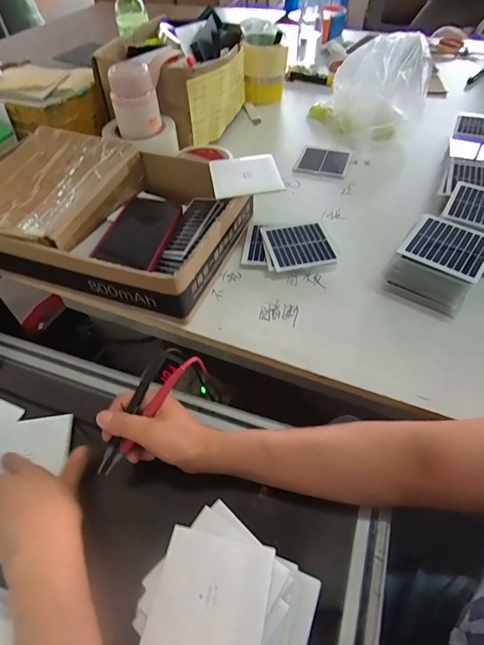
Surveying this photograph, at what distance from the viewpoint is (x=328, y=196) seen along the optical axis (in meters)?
0.606

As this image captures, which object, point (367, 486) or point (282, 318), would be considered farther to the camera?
point (282, 318)

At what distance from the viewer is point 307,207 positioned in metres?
0.616

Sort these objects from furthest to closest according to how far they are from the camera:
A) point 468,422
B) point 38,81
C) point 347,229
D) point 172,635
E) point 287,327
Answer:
point 38,81 → point 347,229 → point 287,327 → point 468,422 → point 172,635

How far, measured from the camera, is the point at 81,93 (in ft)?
2.104

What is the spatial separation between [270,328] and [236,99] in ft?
1.824

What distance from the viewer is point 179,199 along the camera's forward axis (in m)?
0.597

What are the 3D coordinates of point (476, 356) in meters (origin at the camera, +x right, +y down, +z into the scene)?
(0.322, 0.046, 0.531)

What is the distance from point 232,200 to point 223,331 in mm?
166

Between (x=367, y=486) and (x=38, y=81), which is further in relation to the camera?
(x=38, y=81)

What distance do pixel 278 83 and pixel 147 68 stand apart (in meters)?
0.392

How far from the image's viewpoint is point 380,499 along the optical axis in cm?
34.7

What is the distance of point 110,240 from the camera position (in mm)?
693

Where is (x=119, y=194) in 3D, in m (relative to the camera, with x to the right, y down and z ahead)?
(-0.185, -0.193, 0.584)

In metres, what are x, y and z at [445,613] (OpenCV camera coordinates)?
(0.241, 0.345, 0.457)

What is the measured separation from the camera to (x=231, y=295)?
485 mm

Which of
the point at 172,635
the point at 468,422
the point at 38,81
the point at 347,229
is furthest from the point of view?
the point at 38,81

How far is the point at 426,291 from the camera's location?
45.2cm

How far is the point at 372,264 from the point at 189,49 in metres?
0.450

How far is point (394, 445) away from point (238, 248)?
0.316 m

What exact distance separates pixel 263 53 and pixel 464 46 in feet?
1.690

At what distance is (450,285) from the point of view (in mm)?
433
